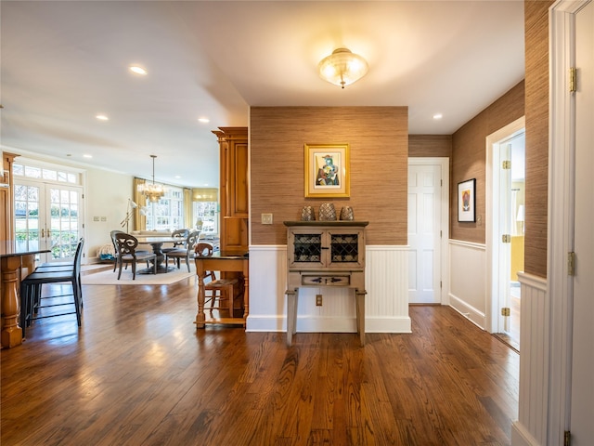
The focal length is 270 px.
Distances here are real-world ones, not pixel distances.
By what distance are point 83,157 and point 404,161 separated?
7046 mm

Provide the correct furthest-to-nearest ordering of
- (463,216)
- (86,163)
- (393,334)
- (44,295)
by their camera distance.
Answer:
(86,163)
(44,295)
(463,216)
(393,334)

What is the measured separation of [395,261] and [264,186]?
164 centimetres

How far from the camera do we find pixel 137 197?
8.73m

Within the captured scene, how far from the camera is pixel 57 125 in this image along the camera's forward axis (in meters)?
4.20

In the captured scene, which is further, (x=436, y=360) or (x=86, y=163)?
(x=86, y=163)

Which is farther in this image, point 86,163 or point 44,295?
point 86,163

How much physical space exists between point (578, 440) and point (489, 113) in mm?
2975

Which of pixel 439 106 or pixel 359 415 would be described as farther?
pixel 439 106

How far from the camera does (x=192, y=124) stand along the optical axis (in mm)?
4156

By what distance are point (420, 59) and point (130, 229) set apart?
8.93 metres

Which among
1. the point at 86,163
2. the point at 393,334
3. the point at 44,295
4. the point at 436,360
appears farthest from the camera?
the point at 86,163

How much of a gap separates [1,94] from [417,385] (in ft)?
16.9

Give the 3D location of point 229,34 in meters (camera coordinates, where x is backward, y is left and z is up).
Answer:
(-1.81, 0.45, 1.26)

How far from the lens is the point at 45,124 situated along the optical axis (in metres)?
4.16

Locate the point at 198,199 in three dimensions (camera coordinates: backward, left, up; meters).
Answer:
(-11.94, 4.35, 1.04)

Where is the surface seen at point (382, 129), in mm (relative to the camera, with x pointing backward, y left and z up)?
(-2914, -923, 1003)

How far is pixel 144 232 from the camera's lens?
321 inches

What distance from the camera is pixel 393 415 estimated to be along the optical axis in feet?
5.52

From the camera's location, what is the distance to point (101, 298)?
4277 mm

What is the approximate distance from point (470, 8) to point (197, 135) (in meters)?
4.20

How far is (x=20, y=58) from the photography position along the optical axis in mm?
2379

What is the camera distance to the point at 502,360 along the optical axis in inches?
92.4
